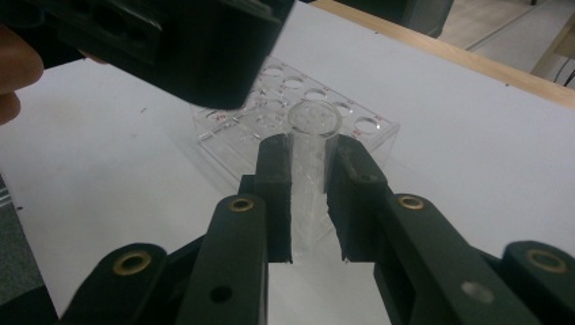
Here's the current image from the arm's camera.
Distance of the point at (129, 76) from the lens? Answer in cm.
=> 36.3 centimetres.
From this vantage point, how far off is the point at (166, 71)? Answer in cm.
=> 5.6 centimetres.
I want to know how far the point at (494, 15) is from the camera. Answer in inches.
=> 94.1 inches.
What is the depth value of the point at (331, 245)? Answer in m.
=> 0.217 metres.
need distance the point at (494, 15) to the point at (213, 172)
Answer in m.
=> 3.015 metres.
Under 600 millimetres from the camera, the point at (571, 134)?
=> Yes.
